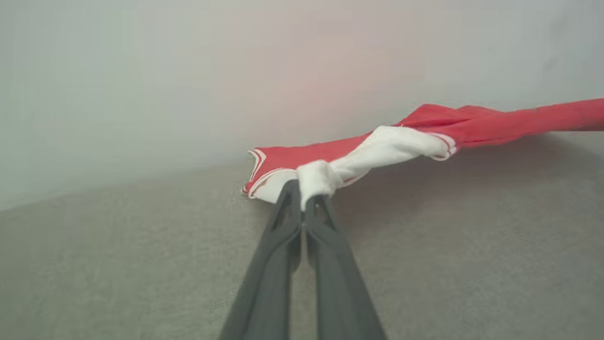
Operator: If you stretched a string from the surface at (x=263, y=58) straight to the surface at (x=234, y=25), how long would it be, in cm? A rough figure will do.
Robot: approx. 6 cm
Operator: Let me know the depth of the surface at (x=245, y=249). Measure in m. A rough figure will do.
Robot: approx. 0.24 m
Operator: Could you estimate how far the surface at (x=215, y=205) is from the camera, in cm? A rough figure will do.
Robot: approx. 29 cm
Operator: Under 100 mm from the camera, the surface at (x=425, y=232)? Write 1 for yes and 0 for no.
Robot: 0
